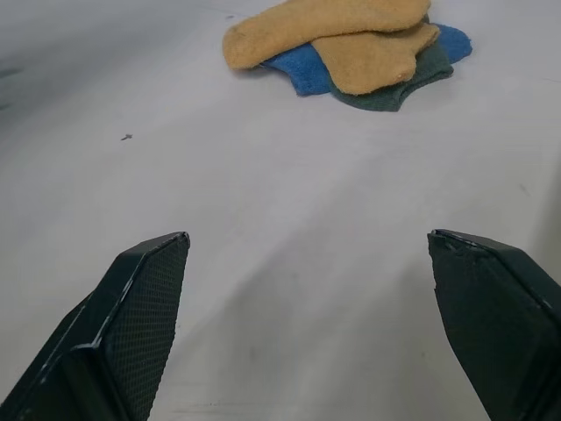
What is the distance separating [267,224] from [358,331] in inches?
2.53

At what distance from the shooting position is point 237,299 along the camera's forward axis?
5.59 inches

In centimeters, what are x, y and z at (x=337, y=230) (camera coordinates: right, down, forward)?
(2.8, 0.9, 16.0)

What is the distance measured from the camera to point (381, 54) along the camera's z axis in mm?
223

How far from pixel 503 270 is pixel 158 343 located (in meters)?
0.074

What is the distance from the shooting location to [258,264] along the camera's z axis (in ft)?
0.498

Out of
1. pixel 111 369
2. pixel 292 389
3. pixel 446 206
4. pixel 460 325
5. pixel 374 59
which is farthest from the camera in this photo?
pixel 374 59

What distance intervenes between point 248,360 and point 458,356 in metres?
0.073

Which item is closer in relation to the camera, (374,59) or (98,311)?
(98,311)

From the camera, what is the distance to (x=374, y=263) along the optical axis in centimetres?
14.7

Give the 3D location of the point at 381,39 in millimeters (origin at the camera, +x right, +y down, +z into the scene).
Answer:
(71, -116, 233)

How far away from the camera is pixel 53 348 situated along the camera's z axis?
0.058m

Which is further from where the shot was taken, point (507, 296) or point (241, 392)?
point (241, 392)

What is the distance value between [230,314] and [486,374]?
0.091m

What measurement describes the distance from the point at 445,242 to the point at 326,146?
122mm

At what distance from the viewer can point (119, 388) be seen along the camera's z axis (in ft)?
0.199

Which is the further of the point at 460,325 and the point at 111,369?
the point at 460,325

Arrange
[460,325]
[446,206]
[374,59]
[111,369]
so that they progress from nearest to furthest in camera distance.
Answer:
[111,369]
[460,325]
[446,206]
[374,59]

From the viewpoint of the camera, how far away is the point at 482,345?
0.073 meters

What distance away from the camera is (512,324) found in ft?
0.213

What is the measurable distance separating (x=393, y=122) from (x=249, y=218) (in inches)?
4.32

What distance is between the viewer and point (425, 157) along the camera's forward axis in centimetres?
18.6

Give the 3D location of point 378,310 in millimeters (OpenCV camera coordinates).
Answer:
(39, 38, 133)
